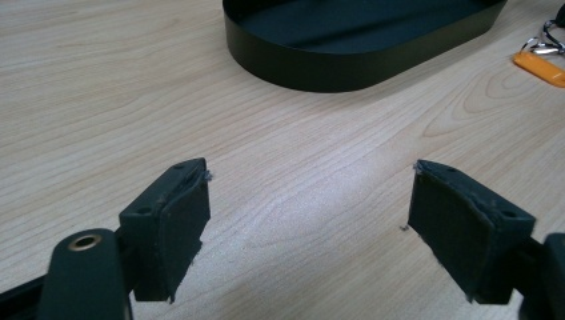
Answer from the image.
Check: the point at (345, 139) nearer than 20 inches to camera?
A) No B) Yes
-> B
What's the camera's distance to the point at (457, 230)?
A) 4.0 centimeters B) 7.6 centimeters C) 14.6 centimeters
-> B
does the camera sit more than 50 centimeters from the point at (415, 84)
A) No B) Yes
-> A
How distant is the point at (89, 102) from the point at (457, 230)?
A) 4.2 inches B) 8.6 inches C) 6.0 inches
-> B
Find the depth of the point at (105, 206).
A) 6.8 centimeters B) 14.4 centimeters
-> B
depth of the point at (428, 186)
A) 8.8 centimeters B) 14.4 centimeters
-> A
